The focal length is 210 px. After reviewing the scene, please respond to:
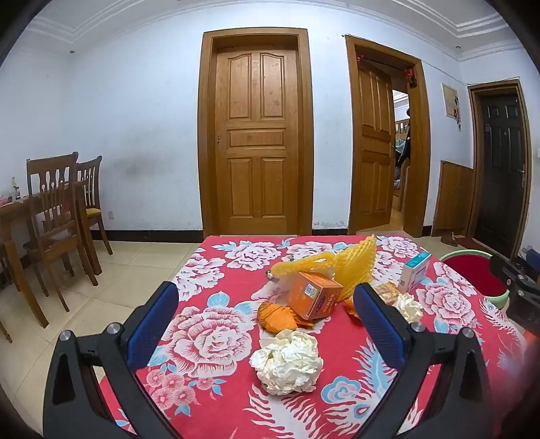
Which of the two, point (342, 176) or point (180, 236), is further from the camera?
point (180, 236)

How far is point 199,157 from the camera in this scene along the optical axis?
1.620 m

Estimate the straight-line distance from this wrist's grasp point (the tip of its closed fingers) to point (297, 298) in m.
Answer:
0.116

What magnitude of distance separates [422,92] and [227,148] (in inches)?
84.54

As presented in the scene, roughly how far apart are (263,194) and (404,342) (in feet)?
6.263

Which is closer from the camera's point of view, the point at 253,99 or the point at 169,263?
the point at 169,263

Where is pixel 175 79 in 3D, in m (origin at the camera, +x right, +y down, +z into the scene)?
(-0.829, -1.292, 1.389)

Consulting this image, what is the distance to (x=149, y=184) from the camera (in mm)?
1680

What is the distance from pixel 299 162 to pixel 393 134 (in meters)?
1.363

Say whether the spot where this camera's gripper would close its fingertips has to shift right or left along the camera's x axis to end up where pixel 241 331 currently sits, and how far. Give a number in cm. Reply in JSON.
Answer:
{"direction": "left", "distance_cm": 3.1}

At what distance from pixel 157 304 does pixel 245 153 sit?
1876 mm

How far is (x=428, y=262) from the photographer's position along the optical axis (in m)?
0.281

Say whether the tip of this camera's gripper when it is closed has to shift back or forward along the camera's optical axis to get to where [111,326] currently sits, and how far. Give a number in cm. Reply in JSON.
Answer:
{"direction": "back", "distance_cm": 7.3}

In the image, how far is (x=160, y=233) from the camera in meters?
1.827

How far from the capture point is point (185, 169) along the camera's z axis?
1654mm

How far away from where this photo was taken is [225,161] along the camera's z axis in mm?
1842

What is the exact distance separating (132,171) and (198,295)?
6.231 ft

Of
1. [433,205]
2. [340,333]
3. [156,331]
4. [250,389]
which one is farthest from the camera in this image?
[433,205]

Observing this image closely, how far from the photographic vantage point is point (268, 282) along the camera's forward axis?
32.2cm

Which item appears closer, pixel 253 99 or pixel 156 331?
pixel 156 331

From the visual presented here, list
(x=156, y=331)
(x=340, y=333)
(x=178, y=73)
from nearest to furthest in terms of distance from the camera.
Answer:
(x=156, y=331)
(x=340, y=333)
(x=178, y=73)

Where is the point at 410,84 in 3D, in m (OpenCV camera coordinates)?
(1.579, -1.536, 1.480)

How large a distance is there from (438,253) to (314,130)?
5.355 feet

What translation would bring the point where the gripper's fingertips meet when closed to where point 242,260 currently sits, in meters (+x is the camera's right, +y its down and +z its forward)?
(-0.049, 0.037, 0.266)

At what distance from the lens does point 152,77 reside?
53.51 inches

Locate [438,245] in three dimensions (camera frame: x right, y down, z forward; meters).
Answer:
(1.798, 0.227, 1.632)

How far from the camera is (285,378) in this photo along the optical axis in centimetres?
12.4
